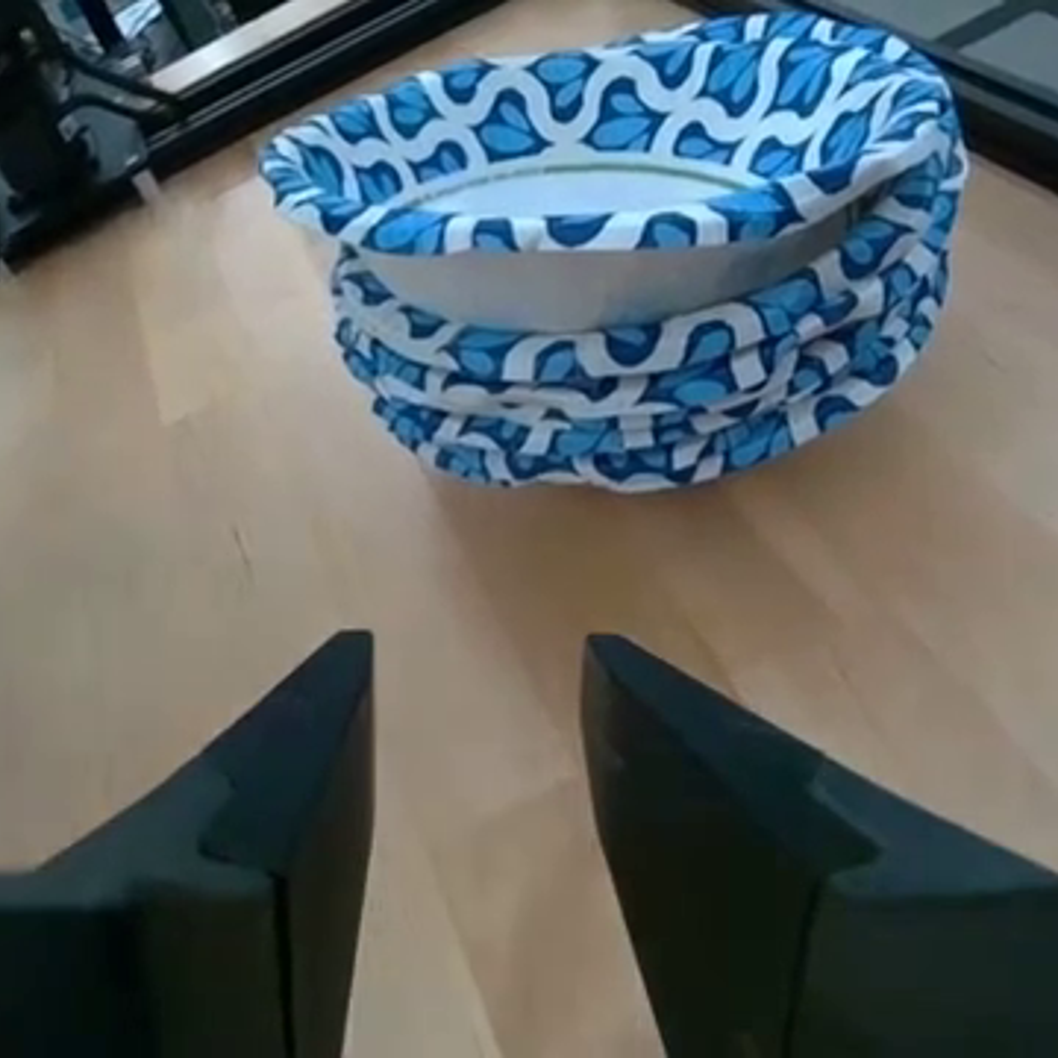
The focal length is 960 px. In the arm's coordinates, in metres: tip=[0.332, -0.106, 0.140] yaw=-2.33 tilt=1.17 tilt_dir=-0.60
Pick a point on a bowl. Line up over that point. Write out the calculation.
Bowl: at (586, 189)
Where the gripper would land: (679, 1055)
Offset right in the picture: about 0.029 m (measured in the arm's xy plane; from this camera angle, the point appears left of the landing spot)
Offset up in the picture: about 0.248 m
Picture right, in the arm's axes = (cos(yaw), sin(yaw)) = (cos(-2.33), sin(-2.33)) = (-0.688, -0.725)
Picture up, in the arm's axes = (-sin(yaw), cos(yaw)) = (0.725, -0.688)
Move = offset right * picture right + offset up * picture up = 0.029 * (-0.688, -0.725) + 0.248 * (0.725, -0.688) = (0.160, -0.192) m
Target = tip + move = (0.332, -0.106) + (0.160, -0.192) = (0.492, -0.298) m
Distance to move = sqrt(0.160^2 + (-0.192)^2) = 0.250 m
Lined up already (within 0.02 m)? 0.250 >= 0.02, so no
